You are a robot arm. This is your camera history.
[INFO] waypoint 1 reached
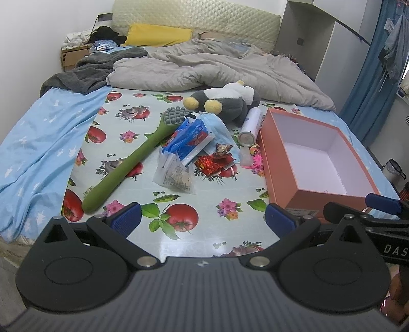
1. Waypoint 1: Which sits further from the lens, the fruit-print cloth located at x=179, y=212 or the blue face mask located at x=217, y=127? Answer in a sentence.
Of the two, the blue face mask located at x=217, y=127 and the fruit-print cloth located at x=179, y=212, the farther is the blue face mask.
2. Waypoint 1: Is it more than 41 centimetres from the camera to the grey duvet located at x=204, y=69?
yes
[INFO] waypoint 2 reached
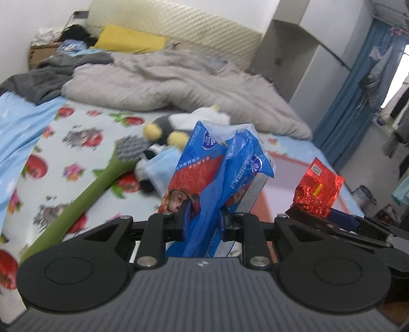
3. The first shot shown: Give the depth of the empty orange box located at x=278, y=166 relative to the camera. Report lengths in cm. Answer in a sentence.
The range from the camera to the empty orange box located at x=278, y=166 is 43.6 centimetres.
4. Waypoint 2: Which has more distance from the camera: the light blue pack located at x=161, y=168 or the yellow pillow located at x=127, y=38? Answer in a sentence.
For the yellow pillow located at x=127, y=38 versus the light blue pack located at x=161, y=168, the deeper object is the yellow pillow.
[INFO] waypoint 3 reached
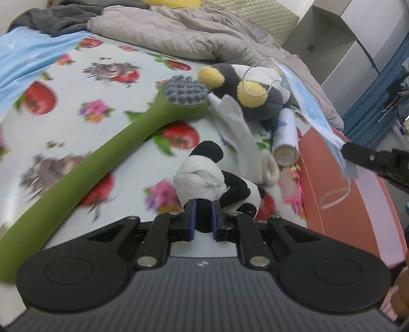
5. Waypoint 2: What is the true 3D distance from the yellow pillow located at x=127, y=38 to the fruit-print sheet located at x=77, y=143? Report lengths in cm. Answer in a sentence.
A string stretched from the yellow pillow located at x=127, y=38 to the fruit-print sheet located at x=77, y=143 would measure 140.4 centimetres.
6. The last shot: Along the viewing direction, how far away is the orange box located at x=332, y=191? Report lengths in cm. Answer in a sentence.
Seen from the camera, the orange box located at x=332, y=191 lies at a depth of 28.0 centimetres.
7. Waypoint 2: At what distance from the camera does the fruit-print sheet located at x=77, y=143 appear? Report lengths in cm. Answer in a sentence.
Looking through the camera, the fruit-print sheet located at x=77, y=143 is about 44.6 centimetres away.
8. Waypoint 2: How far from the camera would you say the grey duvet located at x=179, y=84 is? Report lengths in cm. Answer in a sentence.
The estimated depth of the grey duvet located at x=179, y=84 from the camera is 69.7 centimetres.
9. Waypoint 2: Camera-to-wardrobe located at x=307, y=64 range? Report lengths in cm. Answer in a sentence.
The wardrobe located at x=307, y=64 has a depth from the camera of 165.8 centimetres.
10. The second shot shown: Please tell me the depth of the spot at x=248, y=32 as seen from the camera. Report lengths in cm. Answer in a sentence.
The depth of the spot at x=248, y=32 is 169.5 centimetres.
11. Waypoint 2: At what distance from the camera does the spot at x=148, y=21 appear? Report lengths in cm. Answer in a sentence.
The camera sees the spot at x=148, y=21 at a depth of 142.6 centimetres.
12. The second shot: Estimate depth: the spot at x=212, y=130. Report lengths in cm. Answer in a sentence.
The spot at x=212, y=130 appears at a camera distance of 16.0 centimetres.
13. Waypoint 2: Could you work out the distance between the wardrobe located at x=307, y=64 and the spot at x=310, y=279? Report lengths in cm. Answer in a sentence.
Taking depth into account, the wardrobe located at x=307, y=64 and the spot at x=310, y=279 are 222.0 centimetres apart.
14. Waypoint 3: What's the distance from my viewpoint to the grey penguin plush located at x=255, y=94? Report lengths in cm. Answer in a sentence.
The camera is separated from the grey penguin plush located at x=255, y=94 by 32.2 centimetres.
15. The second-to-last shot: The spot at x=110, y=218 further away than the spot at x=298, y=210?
yes
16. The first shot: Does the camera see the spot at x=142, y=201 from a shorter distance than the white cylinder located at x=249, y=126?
yes
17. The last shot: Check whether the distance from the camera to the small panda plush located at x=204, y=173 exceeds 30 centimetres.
no
